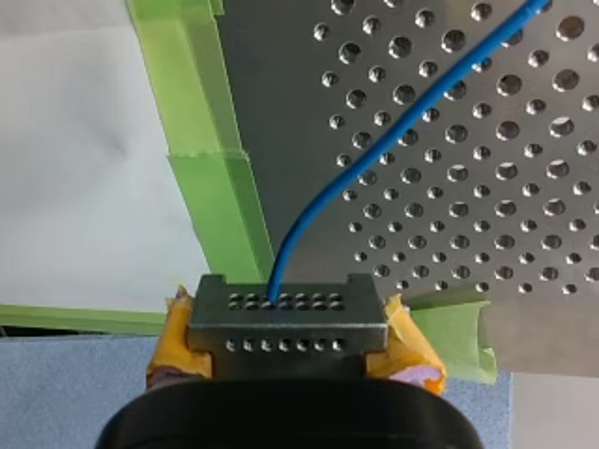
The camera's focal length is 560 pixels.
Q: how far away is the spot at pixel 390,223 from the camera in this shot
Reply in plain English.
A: I'd say 28.8cm.
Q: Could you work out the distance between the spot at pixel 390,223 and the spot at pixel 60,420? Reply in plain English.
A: Best guess: 33.4cm.
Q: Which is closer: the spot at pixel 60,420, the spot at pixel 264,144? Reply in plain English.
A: The spot at pixel 264,144 is in front.
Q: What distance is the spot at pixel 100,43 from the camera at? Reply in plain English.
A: Looks like 26.2cm.
